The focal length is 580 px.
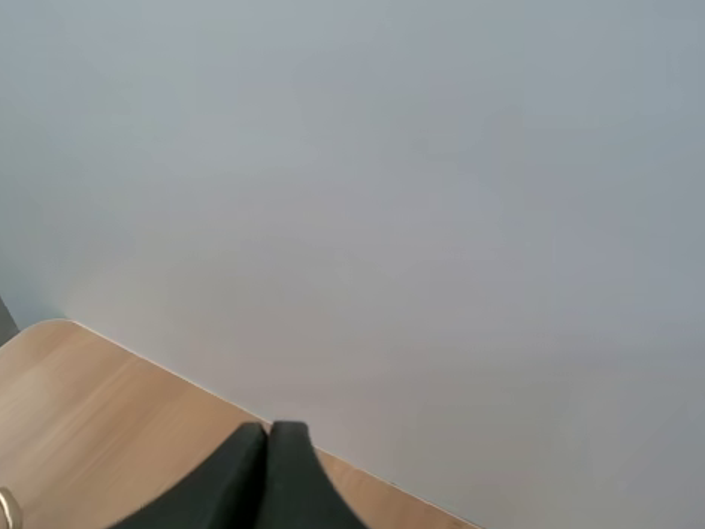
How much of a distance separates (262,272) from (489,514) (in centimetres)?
30.3

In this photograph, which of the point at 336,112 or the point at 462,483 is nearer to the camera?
the point at 336,112

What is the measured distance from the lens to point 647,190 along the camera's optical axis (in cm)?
28.5

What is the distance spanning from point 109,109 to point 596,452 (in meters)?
0.435

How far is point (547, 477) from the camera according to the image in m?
0.451

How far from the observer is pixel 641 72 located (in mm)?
257

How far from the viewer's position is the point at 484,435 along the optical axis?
45.7 centimetres

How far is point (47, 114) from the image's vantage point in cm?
47.3

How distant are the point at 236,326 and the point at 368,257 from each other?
0.616 feet

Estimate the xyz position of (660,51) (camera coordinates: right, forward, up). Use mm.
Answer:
(130, 250, 90)

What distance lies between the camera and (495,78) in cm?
28.8

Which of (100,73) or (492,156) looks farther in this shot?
(100,73)

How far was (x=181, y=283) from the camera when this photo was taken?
0.535 meters

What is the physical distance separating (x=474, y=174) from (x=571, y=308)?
0.101 m

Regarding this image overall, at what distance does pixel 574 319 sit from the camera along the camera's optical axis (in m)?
0.349

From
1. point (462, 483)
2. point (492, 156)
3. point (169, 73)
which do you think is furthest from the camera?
point (462, 483)

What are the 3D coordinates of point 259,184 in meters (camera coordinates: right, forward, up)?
(-0.066, 0.407, 0.056)

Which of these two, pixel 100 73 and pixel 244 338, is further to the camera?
pixel 244 338

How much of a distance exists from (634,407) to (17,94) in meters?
0.525

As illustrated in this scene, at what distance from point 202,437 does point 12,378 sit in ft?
0.802

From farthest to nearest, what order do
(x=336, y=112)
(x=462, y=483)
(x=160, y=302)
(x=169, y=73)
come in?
(x=160, y=302)
(x=462, y=483)
(x=169, y=73)
(x=336, y=112)

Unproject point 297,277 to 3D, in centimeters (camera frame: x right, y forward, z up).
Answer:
(-4.2, 44.8, -1.0)

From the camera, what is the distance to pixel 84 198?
0.524 meters
